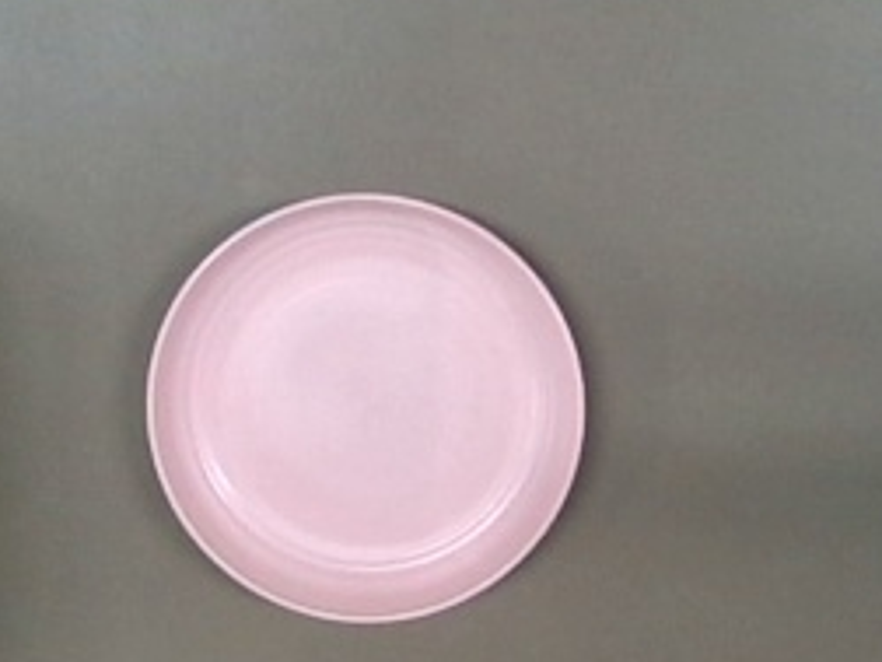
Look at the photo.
What does the pink plate near (362, 369) measure across, in inches? Just the number.
Answer:
7.9
Depth to the pink plate near (362, 369), please. Give it in inches. Just the number.
Answer:
25.1
